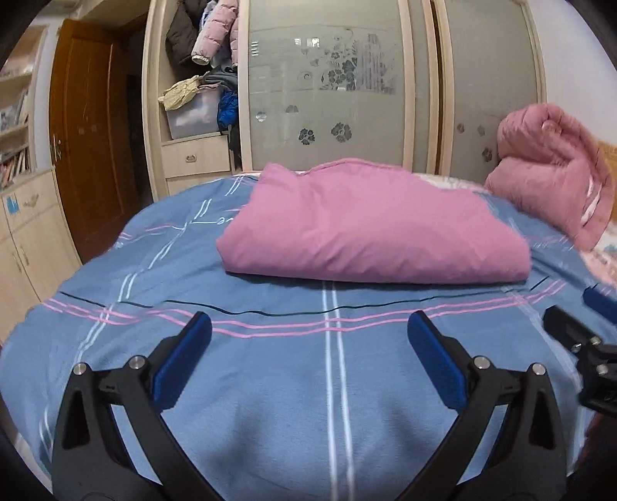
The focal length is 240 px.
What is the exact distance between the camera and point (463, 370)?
2.45 inches

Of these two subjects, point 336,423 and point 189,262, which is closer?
point 336,423

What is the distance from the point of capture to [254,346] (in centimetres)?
22.4

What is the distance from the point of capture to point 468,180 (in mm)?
1048

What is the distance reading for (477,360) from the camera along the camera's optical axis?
64 mm

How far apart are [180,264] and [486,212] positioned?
1.801 ft

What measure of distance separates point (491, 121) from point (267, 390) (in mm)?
1477

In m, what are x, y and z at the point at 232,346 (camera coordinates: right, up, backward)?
(-0.080, -0.105, -0.221)

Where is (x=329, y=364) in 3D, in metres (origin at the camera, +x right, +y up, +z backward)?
(0.020, -0.115, -0.207)

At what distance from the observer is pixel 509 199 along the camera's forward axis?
70.9 centimetres

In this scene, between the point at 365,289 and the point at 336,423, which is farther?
the point at 365,289

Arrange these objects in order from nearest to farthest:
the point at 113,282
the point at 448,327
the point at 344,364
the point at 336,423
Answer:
the point at 336,423, the point at 344,364, the point at 448,327, the point at 113,282

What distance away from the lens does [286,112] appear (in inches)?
37.99

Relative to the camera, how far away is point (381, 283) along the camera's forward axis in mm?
326

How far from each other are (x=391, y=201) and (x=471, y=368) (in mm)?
315

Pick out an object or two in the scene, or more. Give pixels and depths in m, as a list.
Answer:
- pink garment (370, 227): 0.307 m
- blue bed sheet (270, 385): 0.182 m

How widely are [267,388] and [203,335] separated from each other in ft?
0.376

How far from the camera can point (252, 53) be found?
32.02 inches
